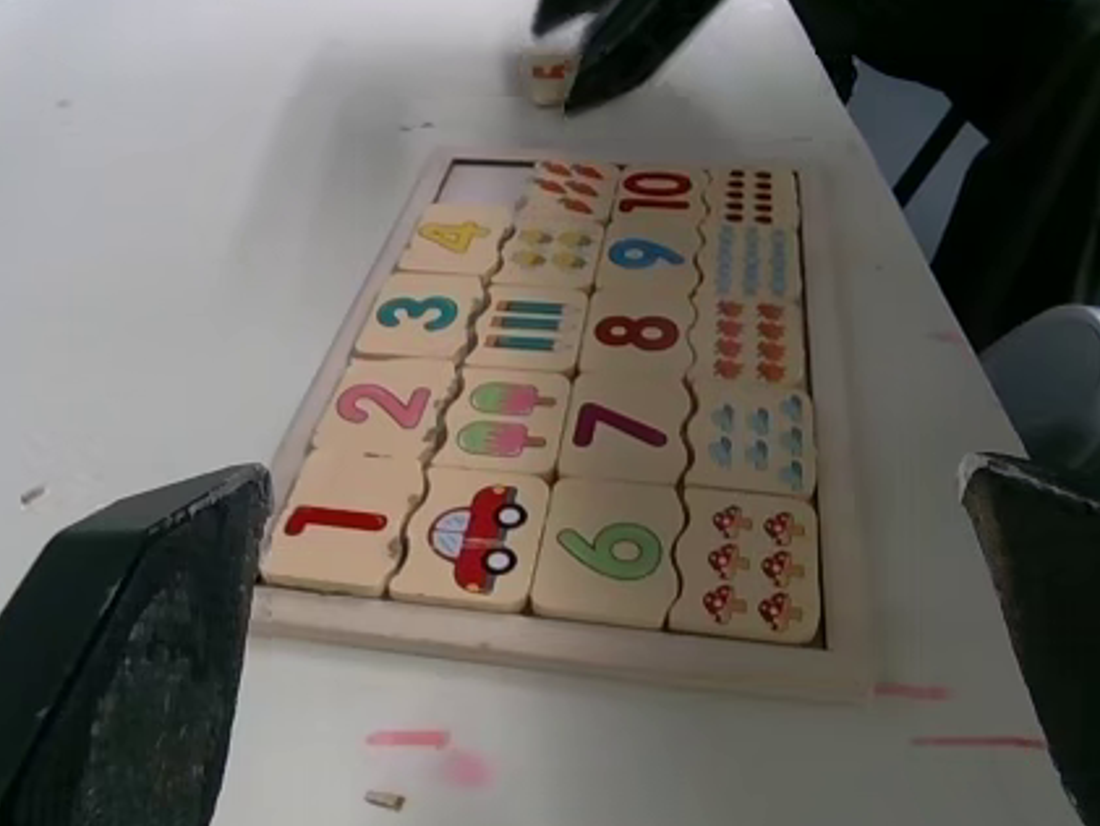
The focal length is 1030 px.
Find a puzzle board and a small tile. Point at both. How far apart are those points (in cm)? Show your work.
Puzzle board: at (565, 453), depth ≈ 23.1 cm
Small tile: at (346, 513), depth ≈ 21.9 cm
Difference in the image plane ≈ 4.9 cm
Depth difference = 23.1 − 21.9 = 1.2 cm
Total distance = √(difference in the image plane² + depth difference²) = √(4.9² + 1.2²) = 5.0 cm
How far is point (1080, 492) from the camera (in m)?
0.085
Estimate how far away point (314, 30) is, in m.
0.451
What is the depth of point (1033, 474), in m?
0.092
